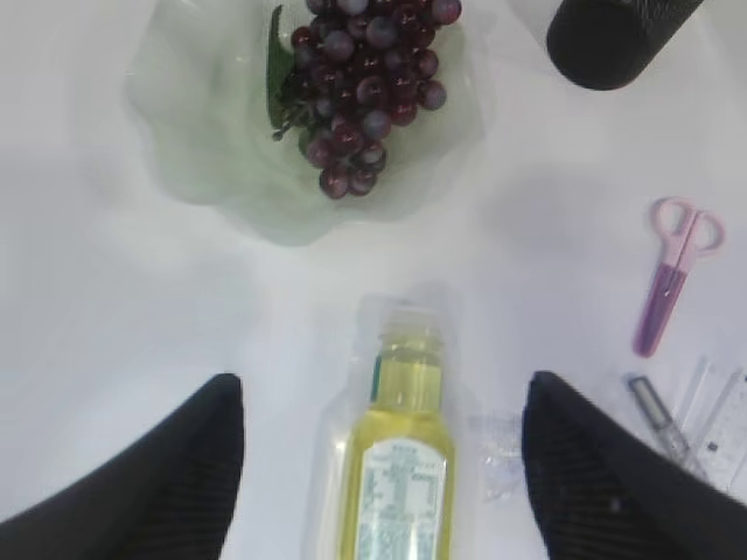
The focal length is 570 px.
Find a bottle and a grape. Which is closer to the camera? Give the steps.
Bottle: pixel (398, 492), depth ≈ 29.6 cm
Grape: pixel (379, 32), depth ≈ 34.2 cm
Comparison: 29.6 < 34.2
Closer: bottle
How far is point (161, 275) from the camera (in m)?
0.384
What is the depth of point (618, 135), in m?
0.431
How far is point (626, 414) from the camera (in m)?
0.374
